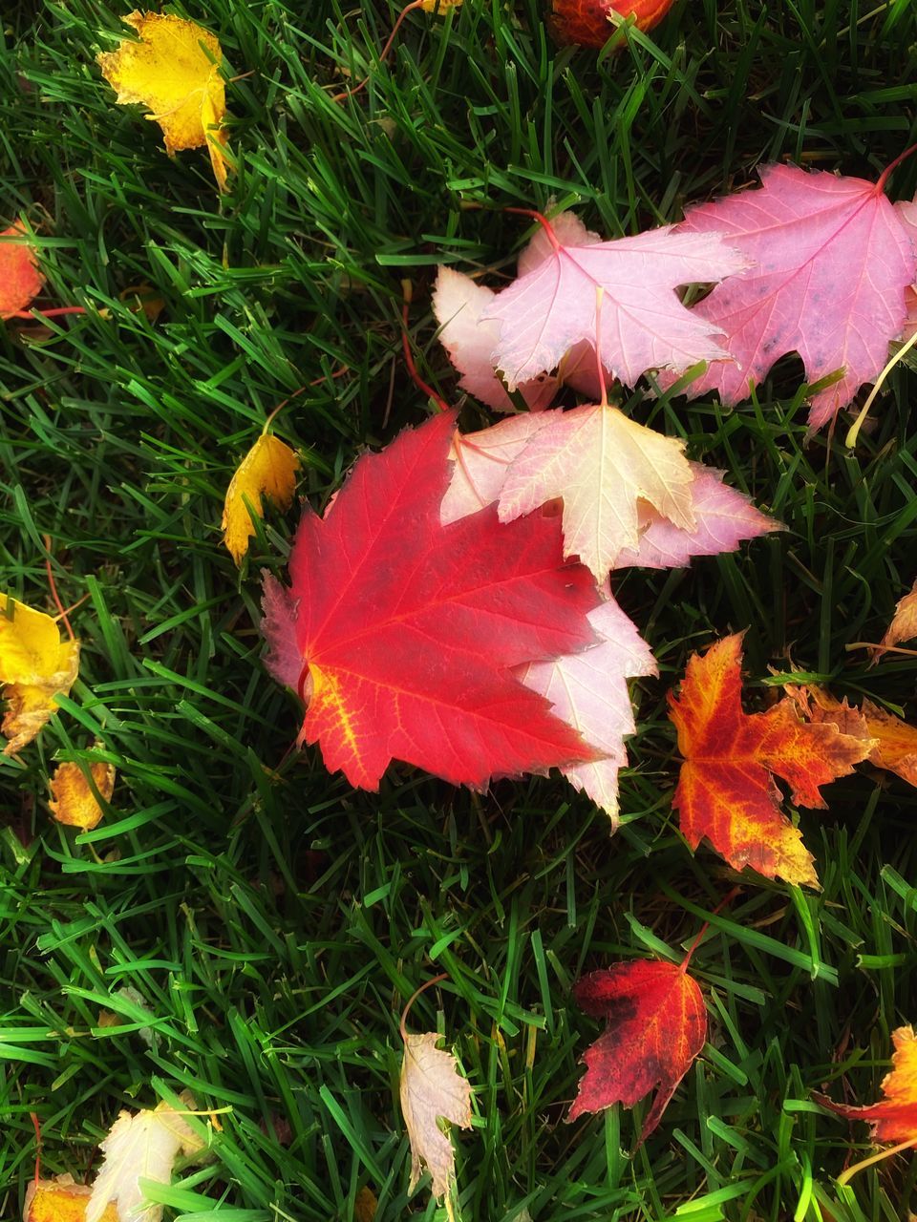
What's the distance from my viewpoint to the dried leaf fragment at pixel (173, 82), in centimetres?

32.1 centimetres

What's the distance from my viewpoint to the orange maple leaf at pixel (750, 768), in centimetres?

27.4 centimetres

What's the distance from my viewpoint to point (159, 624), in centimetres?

32.0 centimetres

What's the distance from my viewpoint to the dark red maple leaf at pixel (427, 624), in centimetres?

26.6 centimetres

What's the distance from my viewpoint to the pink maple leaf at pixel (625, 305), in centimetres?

26.9 centimetres

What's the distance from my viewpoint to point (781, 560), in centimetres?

29.6 centimetres

